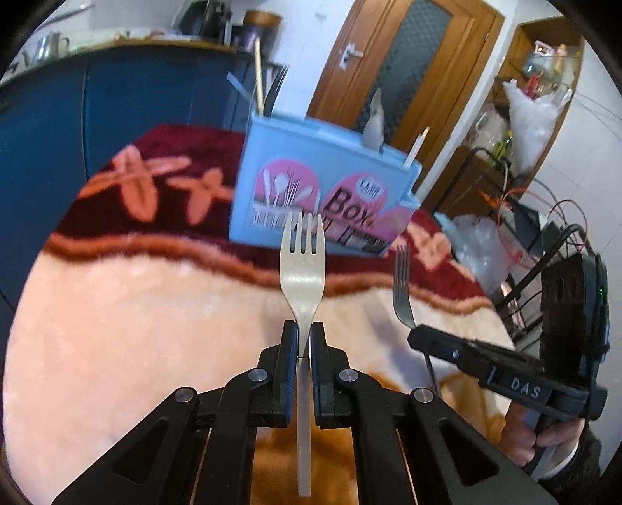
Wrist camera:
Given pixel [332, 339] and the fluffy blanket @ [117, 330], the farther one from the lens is pixel [332, 339].
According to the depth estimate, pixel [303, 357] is 11.1cm from the camera.
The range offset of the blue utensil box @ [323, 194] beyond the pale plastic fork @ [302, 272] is 6.3cm.
